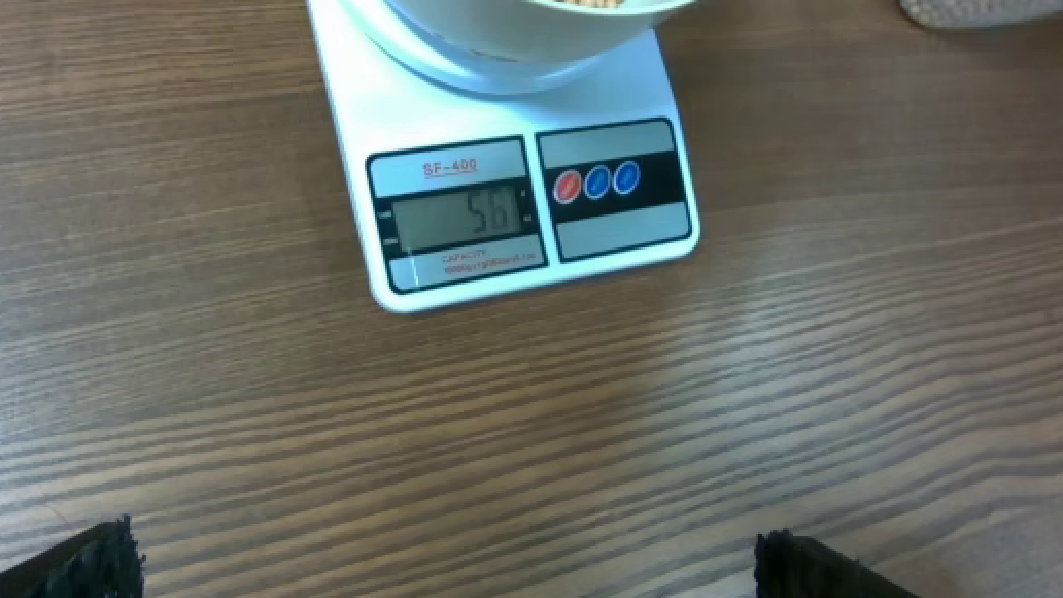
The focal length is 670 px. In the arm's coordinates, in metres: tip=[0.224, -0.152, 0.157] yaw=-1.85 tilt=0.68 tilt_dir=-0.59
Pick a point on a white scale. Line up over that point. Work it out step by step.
White scale: pixel (516, 161)
Spot straight below the gripper: (353, 496)
Error right in the picture ≈ 0.058 m
Error up in the picture ≈ 0.135 m
Picture right, in the arm's axes = (cos(yaw), sin(yaw)) = (cos(-1.85), sin(-1.85)) = (-0.276, -0.961)
Picture up, in the arm's axes = (-sin(yaw), cos(yaw)) = (0.961, -0.276)
Move = error right × picture right + error up × picture up = 0.058 × (-0.276, -0.961) + 0.135 × (0.961, -0.276) = (0.114, -0.093) m
New position = tip + move = (0.224, -0.152) + (0.114, -0.093) = (0.338, -0.245) m
Length of the move = √(0.114² + (-0.093)²) = 0.147 m
Lined up before the move (within 0.02 m)? 0.147 ≥ 0.02, so no
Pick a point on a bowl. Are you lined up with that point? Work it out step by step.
Bowl: pixel (497, 21)
Spot straight below the gripper: (353, 496)
Error right in the picture ≈ 0.030 m
Error up in the picture ≈ 0.149 m
Picture right, in the arm's axes = (cos(yaw), sin(yaw)) = (cos(-1.85), sin(-1.85)) = (-0.276, -0.961)
Picture up, in the arm's axes = (-sin(yaw), cos(yaw)) = (0.961, -0.276)
Move = error right × picture right + error up × picture up = 0.030 × (-0.276, -0.961) + 0.149 × (0.961, -0.276) = (0.135, -0.070) m
New position = tip + move = (0.224, -0.152) + (0.135, -0.070) = (0.359, -0.222) m
Length of the move = √(0.135² + (-0.070)²) = 0.152 m
Lined up (within 0.02 m)? 0.152 ≥ 0.02, so no
